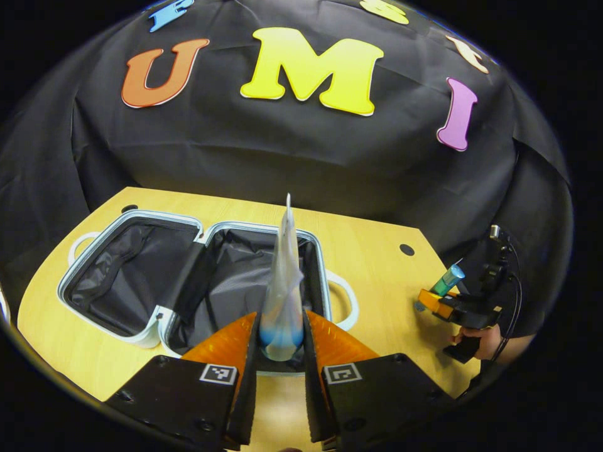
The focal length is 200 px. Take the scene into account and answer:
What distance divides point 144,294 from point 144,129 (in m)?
0.53

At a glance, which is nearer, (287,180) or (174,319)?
(174,319)

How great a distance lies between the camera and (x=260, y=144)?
45.6 cm

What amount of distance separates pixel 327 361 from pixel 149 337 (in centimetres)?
24.8

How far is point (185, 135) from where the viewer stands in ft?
1.39

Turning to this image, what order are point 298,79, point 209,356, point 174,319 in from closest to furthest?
point 209,356
point 174,319
point 298,79

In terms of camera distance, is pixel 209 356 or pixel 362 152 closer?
pixel 209 356

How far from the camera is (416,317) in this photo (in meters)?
0.33

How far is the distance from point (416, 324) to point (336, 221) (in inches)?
15.01

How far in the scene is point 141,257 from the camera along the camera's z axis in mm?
281

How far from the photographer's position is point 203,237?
33.1 centimetres

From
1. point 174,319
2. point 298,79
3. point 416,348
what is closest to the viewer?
point 174,319

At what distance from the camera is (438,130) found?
41.5 centimetres

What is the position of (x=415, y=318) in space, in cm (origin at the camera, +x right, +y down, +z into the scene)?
(24.9, 22.1, 33.1)

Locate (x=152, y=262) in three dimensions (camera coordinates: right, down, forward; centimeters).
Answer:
(-26.8, 7.5, 28.1)

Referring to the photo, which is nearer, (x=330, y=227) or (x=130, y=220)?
(x=130, y=220)

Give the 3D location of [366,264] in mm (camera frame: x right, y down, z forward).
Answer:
(156, 103, 448)

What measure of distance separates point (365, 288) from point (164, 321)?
1.213 ft

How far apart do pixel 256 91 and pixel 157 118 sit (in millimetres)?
301

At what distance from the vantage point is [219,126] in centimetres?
42.1

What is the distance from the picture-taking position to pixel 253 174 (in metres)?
0.51

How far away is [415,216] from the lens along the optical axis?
603 mm

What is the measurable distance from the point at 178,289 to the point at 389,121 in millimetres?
608
